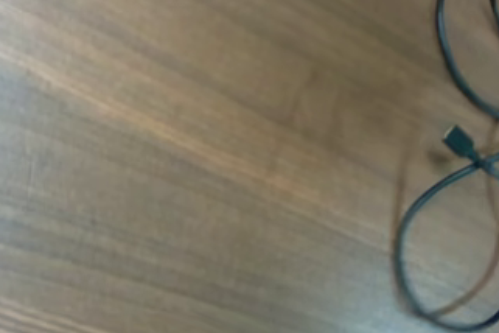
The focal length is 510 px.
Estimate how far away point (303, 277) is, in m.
0.359
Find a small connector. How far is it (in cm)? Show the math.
Position in the image: (459, 140)
Edge pixels: (447, 130), (475, 158)
Size in pixels = sqrt((475 - 447)^2 + (158 - 130)^2) = 40 px
True size ≈ 3.5 cm
Depth = focal length * true size / size in pixels = 510 * 3.5 / 40 = 44.6 cm
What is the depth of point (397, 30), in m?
0.403
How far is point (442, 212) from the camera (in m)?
0.413
